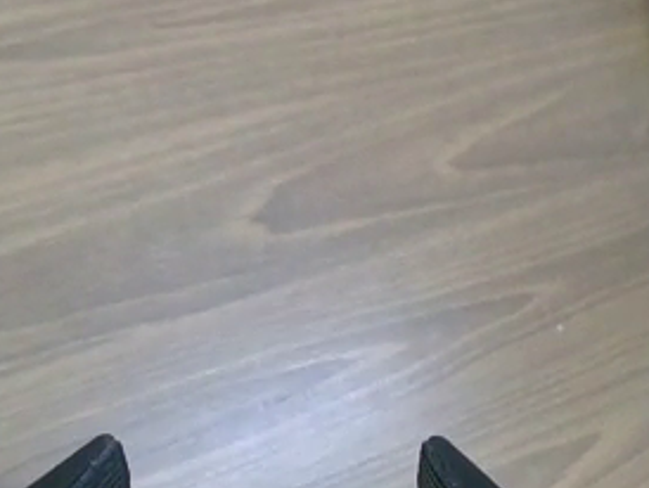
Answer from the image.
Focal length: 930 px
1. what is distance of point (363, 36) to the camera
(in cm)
45.9
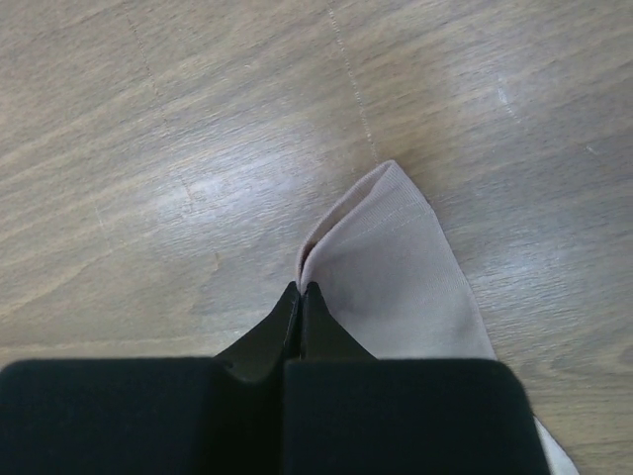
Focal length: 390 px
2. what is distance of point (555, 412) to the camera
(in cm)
14.6
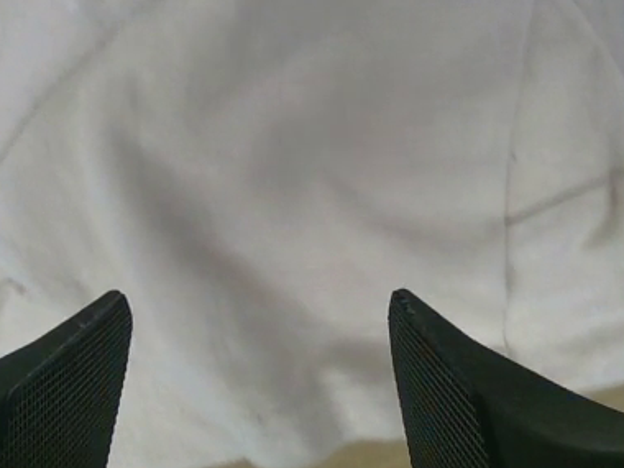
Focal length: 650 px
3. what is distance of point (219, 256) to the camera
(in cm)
22.9
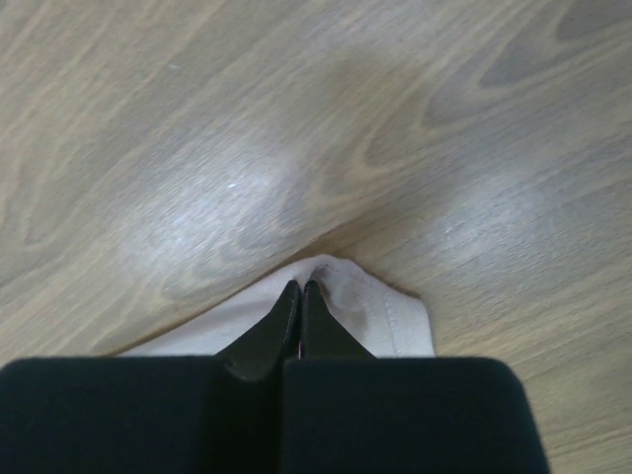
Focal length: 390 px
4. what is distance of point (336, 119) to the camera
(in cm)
15.1
